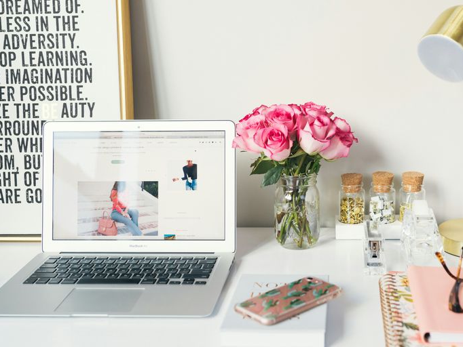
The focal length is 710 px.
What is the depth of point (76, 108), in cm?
121.3
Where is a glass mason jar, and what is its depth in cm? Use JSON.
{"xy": [297, 211], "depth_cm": 114.0}
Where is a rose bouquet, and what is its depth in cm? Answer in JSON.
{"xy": [294, 160], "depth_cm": 113.6}
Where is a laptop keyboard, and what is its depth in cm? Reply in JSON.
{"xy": [123, 271], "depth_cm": 104.7}
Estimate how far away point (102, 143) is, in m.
1.126
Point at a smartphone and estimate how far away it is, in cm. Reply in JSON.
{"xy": [288, 299], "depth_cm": 91.1}
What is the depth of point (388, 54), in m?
1.202
